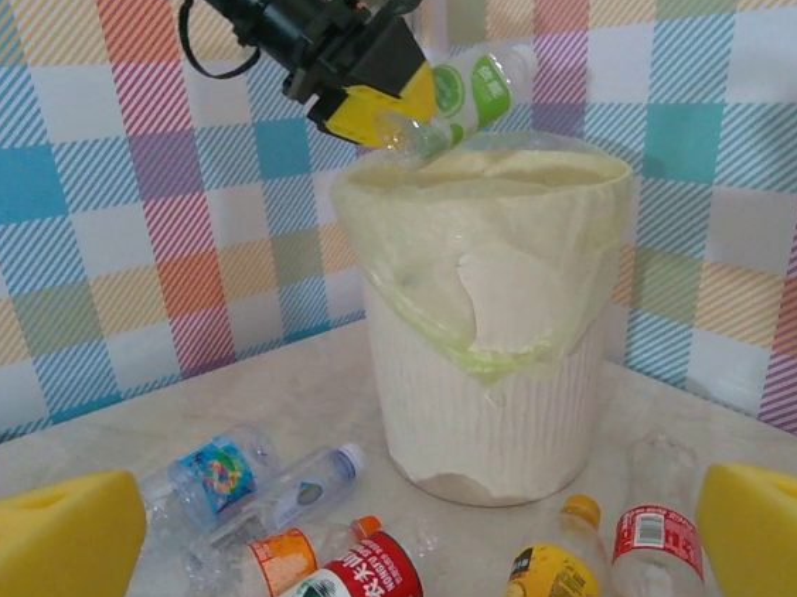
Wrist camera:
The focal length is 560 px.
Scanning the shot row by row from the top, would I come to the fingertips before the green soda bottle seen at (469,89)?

No

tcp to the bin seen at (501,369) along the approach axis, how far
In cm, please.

30.5 cm

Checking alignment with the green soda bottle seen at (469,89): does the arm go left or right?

Right

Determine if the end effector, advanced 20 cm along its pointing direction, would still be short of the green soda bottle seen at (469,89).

Yes

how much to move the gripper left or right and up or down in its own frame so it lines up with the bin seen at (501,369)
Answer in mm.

Right 71 mm / down 184 mm

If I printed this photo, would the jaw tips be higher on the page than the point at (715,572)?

Yes

